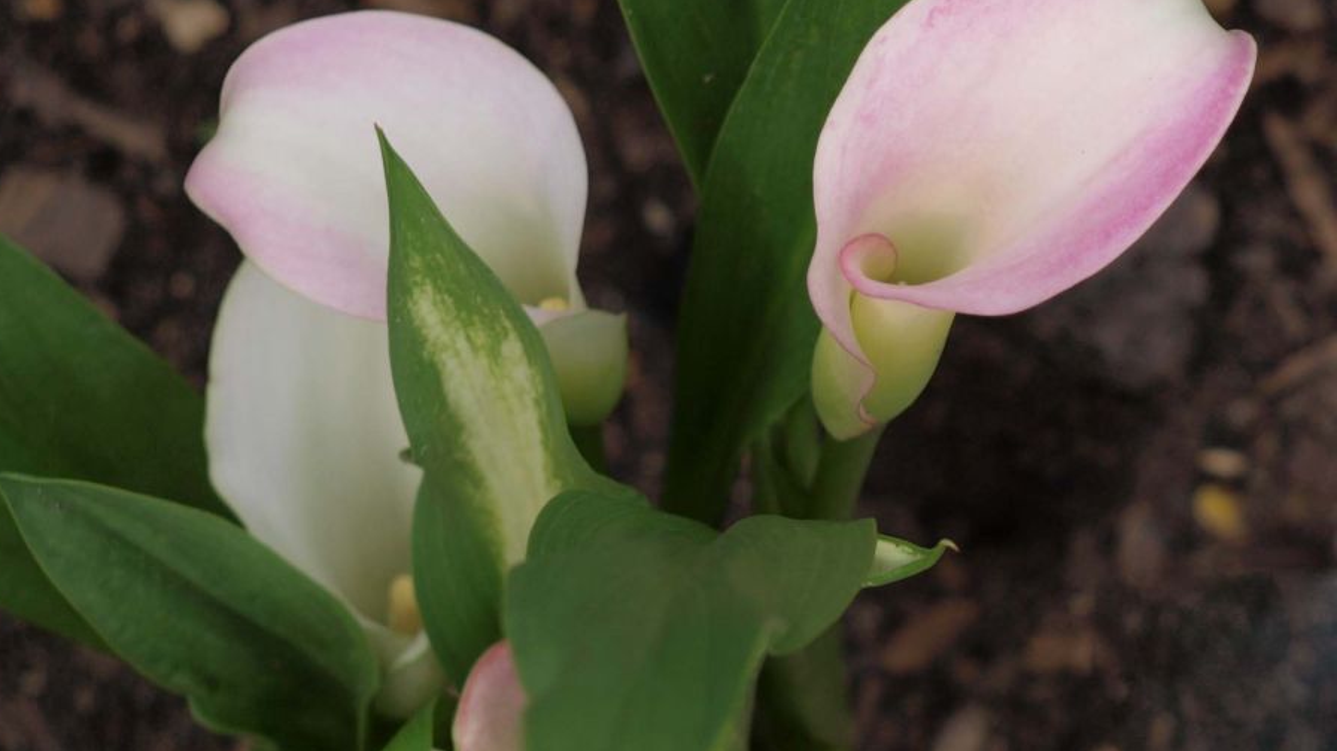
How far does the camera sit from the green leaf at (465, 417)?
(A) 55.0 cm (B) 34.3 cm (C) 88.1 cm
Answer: B
